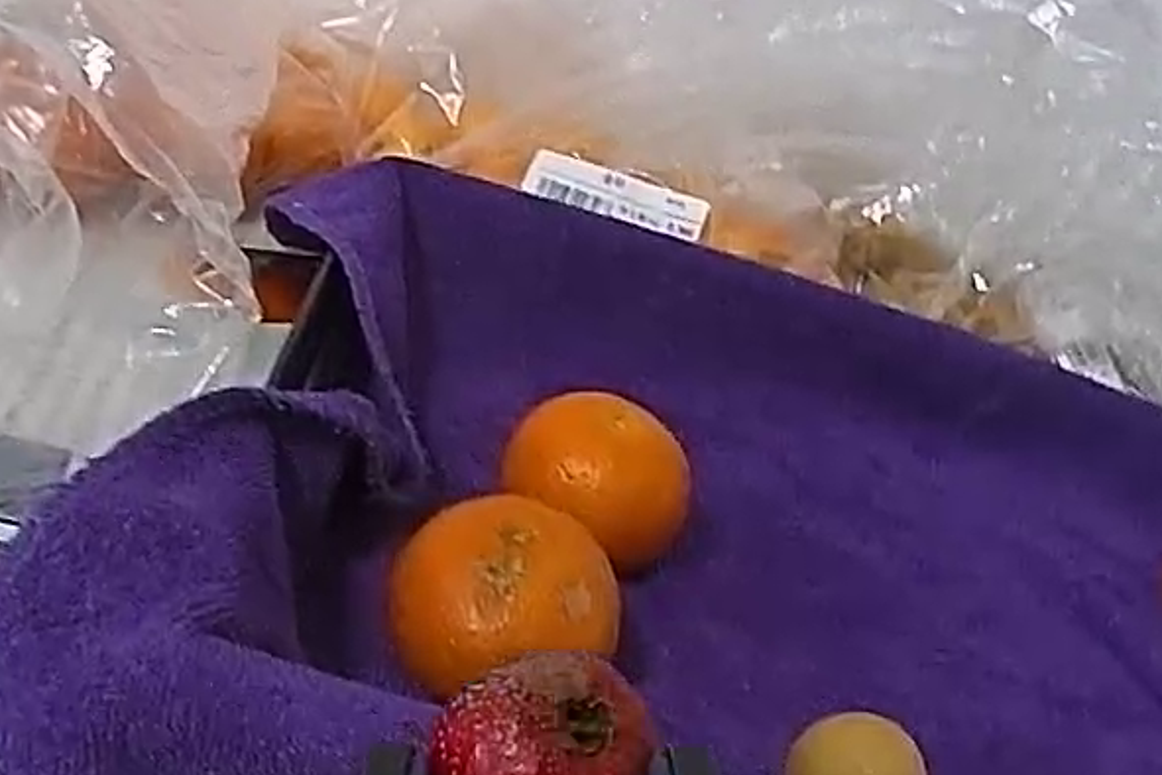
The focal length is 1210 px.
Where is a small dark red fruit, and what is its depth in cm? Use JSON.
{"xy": [537, 762], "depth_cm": 11.2}
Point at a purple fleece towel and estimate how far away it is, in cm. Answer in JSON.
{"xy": [930, 532], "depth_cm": 31.3}
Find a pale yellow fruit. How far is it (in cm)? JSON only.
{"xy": [866, 762], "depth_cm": 19.7}
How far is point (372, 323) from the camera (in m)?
0.261
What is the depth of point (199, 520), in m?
0.176
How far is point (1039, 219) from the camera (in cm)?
41.3
